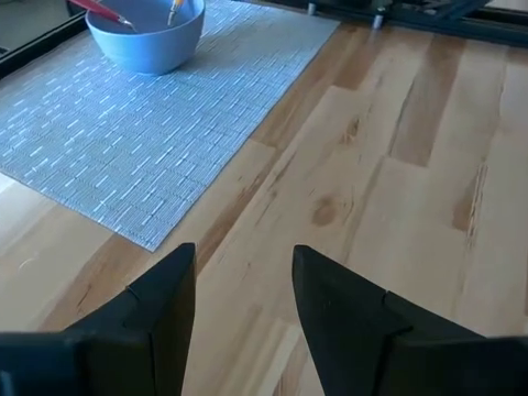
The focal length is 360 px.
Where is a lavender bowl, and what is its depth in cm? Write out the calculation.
Location: (150, 51)
Endpoints: (94, 37), (199, 37)
Apparent span = 199 − 94 = 105 px
True span ≈ 12.8 cm
Distance = focal length × true span / apparent span = 360 × 12.8 / 105 = 43.9 cm
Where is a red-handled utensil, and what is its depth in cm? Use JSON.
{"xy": [120, 20], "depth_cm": 46.7}
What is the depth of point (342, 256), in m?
0.291
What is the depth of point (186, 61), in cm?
47.1
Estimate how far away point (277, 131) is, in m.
0.398
